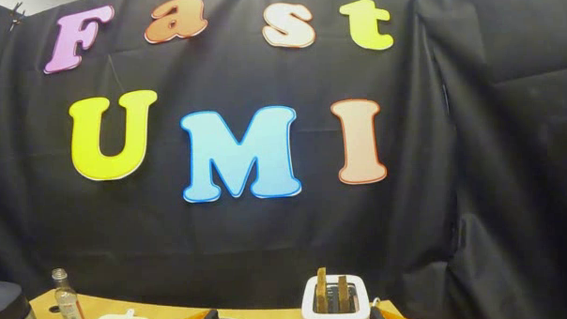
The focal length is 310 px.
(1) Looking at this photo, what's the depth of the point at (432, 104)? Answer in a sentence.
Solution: The point at (432, 104) lies at roughly 987 millimeters from the camera.
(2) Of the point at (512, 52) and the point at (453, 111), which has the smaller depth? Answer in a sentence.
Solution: In the depth comparison of the point at (512, 52) and the point at (453, 111), the closer one is the point at (512, 52).
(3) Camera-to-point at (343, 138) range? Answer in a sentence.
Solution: The z-distance from the camera to the point at (343, 138) is 987 millimeters.
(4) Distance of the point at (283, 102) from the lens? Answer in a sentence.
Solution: The picture puts the point at (283, 102) at a depth of 992 millimeters.
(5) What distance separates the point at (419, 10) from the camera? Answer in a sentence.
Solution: The range from the camera to the point at (419, 10) is 1116 millimeters.
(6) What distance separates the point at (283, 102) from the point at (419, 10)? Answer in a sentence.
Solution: The vector from the point at (283, 102) to the point at (419, 10) has a length of 838 millimeters.
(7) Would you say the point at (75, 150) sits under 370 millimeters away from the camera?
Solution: No
